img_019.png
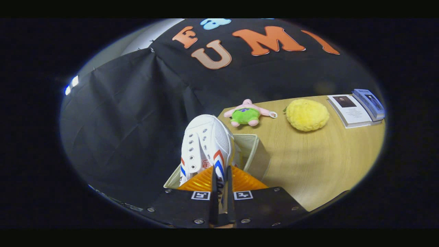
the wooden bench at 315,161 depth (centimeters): 23.9
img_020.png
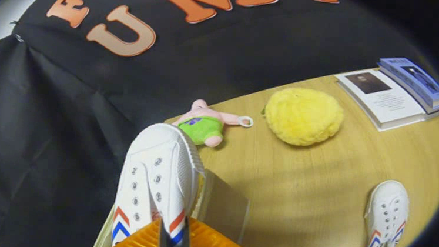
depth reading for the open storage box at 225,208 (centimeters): 24.9
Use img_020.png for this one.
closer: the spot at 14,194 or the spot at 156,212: spot at 156,212
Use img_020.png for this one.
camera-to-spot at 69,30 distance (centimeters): 53.2
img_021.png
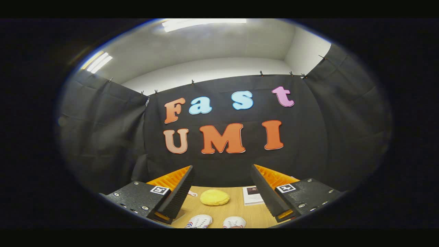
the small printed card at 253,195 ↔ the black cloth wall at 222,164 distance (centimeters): 36.6
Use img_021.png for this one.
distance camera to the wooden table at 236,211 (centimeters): 45.0
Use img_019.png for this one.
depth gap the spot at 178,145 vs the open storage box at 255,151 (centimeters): 66.8
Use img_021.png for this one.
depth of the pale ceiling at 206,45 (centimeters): 137.7
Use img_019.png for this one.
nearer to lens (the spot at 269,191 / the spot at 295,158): spot at 269,191
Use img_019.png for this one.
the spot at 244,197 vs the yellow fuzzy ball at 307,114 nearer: spot at 244,197
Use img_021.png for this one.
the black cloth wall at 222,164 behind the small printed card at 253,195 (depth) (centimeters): 25.2
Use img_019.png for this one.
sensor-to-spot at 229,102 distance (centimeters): 85.2
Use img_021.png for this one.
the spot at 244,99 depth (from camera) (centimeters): 94.2
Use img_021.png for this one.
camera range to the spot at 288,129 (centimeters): 83.5
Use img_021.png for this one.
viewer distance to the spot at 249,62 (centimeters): 170.3
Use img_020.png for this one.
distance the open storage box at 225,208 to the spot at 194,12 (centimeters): 61.9
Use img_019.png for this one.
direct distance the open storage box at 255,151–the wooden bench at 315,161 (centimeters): 22.3
